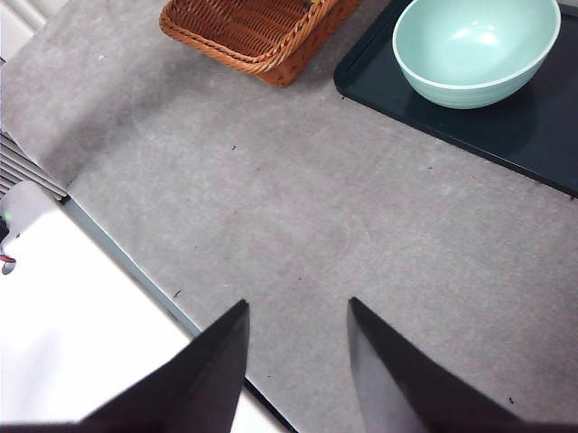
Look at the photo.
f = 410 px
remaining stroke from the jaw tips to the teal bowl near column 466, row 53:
12 inches
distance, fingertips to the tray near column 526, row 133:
11 inches
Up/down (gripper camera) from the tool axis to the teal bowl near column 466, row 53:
Up
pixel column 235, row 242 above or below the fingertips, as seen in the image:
Above
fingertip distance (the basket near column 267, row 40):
16 inches
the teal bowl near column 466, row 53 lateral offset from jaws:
Right by 6 inches
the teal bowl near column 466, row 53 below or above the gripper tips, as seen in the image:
Above
